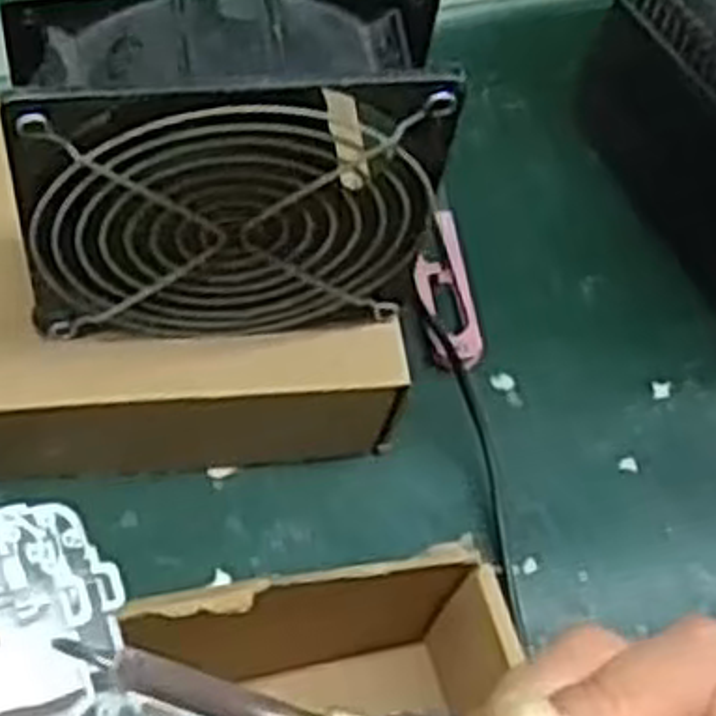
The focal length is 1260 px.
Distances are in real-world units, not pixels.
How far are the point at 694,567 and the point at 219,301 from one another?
0.191 meters

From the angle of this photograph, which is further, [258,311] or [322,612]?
[258,311]

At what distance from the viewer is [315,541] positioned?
1.437ft

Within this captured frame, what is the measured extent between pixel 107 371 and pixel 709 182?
0.254m

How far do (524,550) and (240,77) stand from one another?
0.693ft

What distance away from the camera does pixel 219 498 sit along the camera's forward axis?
0.440 m

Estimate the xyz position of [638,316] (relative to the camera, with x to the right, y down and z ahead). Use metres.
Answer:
(0.108, -0.017, 0.508)

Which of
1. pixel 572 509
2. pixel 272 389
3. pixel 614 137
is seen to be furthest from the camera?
pixel 614 137

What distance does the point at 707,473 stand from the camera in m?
0.475

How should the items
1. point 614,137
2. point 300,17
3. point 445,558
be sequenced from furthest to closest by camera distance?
point 614,137 > point 445,558 > point 300,17

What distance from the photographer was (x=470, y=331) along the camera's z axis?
0.480 meters

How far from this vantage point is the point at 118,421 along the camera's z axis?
16.69 inches

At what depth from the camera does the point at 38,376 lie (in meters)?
0.398

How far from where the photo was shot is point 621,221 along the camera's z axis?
52.9cm

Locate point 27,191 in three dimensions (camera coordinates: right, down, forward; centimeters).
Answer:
(-9.0, -4.5, 33.5)

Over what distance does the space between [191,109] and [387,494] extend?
18.6cm

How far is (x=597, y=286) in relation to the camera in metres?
0.508

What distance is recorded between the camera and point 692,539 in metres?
0.462

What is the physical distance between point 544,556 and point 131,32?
0.234 m

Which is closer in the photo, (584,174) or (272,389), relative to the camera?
(272,389)

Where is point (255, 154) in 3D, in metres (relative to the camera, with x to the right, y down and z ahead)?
(-0.027, -0.054, 0.333)

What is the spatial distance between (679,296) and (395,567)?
21.0 cm

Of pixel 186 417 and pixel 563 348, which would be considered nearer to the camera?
pixel 186 417
